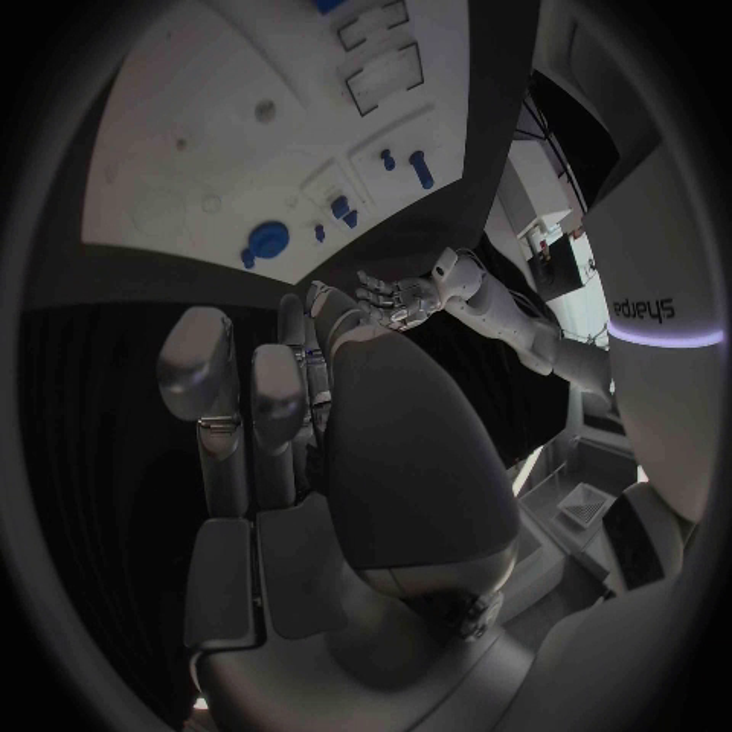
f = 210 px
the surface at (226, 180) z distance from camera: 5.8 inches
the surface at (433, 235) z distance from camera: 18.1 inches
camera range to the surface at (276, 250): 10.6 inches
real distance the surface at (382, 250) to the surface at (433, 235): 5.7 inches
